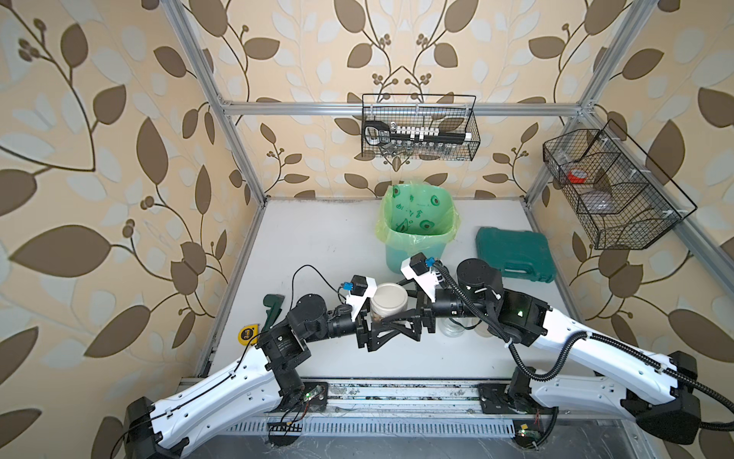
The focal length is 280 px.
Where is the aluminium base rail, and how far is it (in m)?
(321, 396), 0.747 m
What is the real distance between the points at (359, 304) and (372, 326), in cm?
5.1
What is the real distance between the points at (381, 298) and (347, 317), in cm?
7.9
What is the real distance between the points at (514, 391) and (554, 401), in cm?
8.5
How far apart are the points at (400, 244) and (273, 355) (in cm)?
41.9
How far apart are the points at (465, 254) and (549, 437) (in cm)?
55.5
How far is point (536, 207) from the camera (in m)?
1.24
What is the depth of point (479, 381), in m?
0.78
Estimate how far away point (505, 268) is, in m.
0.96
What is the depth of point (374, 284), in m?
0.56
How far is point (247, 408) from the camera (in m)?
0.58
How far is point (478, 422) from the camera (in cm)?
71.6
